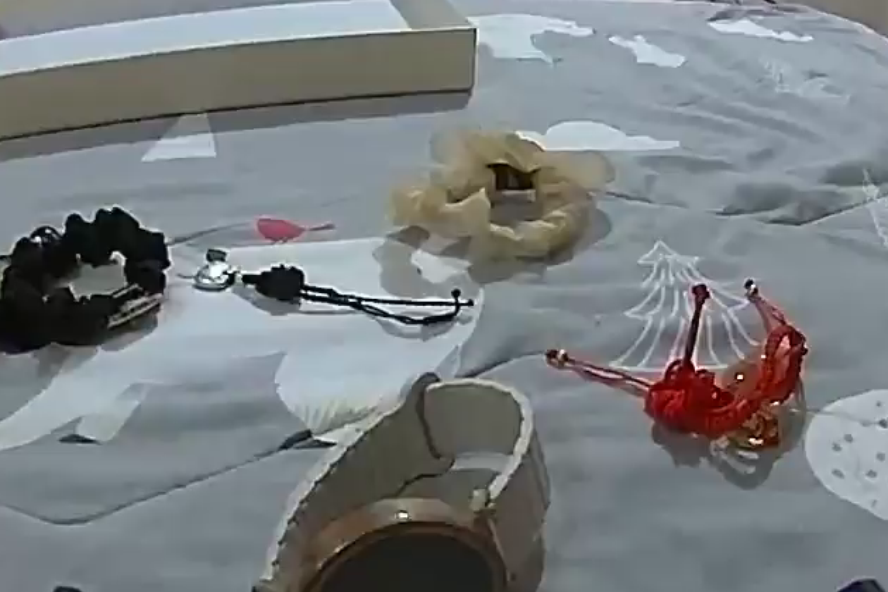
[request] If you kept only the pixel columns with index below width / 2, would the part of the box at <76, 28> still be visible?
[reply] Yes.
[request] Which of the cream scrunchie or the watch survives longer if the picture is cropped upward from its bottom?
[reply] The cream scrunchie.
[request] With columns numbered from the right edge, is the column shift that would bring the box at <76, 28> to the centre negative or positive?
[reply] Negative.
[request] If you spun the picture half a turn, which of the cream scrunchie or the watch would sit higher in the frame?
[reply] The watch.
